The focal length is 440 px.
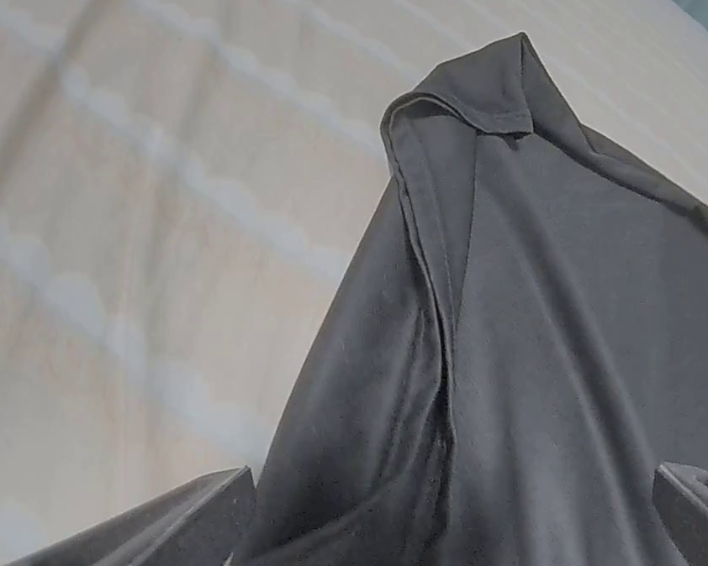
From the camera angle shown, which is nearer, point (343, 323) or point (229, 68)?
point (343, 323)

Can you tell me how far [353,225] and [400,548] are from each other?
13.5 cm

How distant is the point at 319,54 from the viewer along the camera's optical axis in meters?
0.249

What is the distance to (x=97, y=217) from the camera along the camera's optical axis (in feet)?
0.555

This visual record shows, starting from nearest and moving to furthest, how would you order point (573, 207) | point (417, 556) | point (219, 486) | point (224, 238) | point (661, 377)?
point (219, 486), point (417, 556), point (224, 238), point (661, 377), point (573, 207)

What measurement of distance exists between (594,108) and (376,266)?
0.282m

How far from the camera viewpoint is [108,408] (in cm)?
14.2

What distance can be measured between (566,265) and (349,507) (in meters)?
0.162

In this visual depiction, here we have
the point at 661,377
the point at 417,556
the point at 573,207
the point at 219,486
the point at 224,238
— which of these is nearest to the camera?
the point at 219,486

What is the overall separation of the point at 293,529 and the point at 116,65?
8.90 inches

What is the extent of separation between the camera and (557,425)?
0.575 ft

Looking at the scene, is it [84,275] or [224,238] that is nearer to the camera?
[84,275]

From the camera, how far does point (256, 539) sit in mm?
127

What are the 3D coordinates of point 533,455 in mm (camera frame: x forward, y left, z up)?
(167, -73, -74)

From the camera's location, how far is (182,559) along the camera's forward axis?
72mm

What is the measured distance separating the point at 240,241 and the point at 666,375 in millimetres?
235

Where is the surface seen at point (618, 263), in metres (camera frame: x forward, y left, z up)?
(0.234, -0.160, 0.011)

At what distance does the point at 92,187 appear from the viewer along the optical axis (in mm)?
174

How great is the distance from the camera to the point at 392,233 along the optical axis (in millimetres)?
193

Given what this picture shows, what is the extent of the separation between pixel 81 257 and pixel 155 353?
49mm

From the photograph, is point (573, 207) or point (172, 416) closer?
point (172, 416)

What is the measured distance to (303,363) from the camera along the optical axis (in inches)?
6.60

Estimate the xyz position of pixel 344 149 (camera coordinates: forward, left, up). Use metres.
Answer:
(0.220, 0.006, 0.069)
